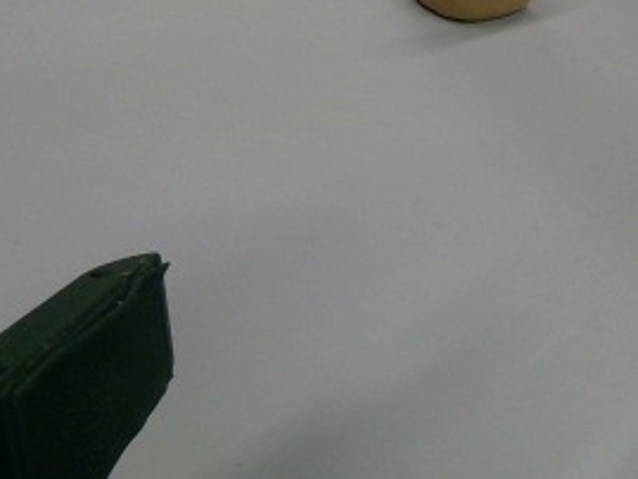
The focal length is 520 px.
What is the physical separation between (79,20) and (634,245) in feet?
0.96

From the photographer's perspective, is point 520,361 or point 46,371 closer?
point 46,371

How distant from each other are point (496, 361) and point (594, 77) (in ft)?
0.66

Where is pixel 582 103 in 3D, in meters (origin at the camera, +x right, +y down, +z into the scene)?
(0.136, -0.071, 0.254)

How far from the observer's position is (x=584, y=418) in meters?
0.14

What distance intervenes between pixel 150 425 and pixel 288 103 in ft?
0.51

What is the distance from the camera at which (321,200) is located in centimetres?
19.7

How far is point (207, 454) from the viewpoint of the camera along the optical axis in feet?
0.43

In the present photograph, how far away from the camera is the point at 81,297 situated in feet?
0.25

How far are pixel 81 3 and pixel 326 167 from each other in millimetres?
195

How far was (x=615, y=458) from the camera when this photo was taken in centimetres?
13.1

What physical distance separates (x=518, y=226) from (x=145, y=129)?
6.21 inches

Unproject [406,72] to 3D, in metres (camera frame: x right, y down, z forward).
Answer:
(0.046, -0.088, 0.266)

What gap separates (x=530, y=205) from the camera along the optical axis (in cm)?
20.0

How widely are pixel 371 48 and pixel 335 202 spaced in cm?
12.7

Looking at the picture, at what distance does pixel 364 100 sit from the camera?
24.6cm

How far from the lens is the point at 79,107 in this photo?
23.3cm

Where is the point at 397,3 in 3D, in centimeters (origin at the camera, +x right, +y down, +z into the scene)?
(5.0, -15.0, 32.4)

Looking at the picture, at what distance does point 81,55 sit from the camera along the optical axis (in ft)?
0.86

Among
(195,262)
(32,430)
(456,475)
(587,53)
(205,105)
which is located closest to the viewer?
(32,430)

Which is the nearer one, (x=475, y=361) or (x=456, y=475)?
(x=456, y=475)

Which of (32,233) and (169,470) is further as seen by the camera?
(32,233)

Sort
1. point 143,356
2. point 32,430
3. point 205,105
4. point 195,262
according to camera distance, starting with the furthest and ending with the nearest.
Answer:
point 205,105, point 195,262, point 143,356, point 32,430
